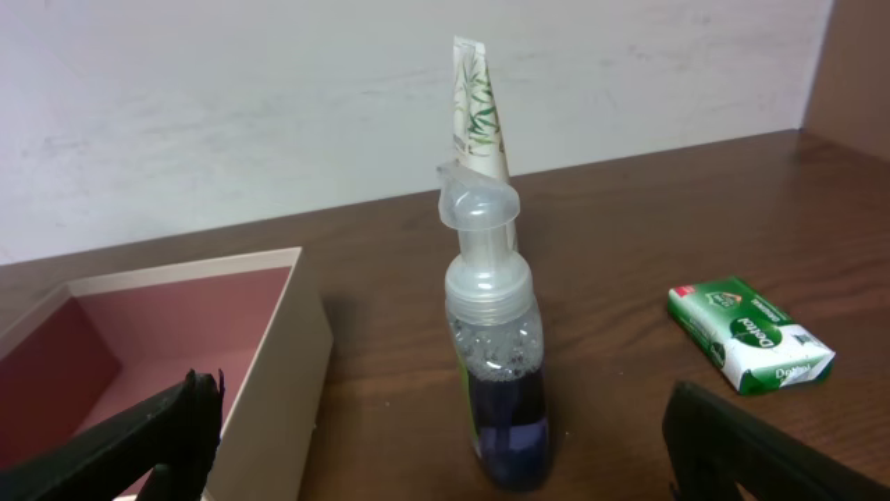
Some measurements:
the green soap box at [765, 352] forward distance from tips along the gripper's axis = 6.0 inches
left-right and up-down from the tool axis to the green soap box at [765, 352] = 7.8 inches right and 3.9 inches down
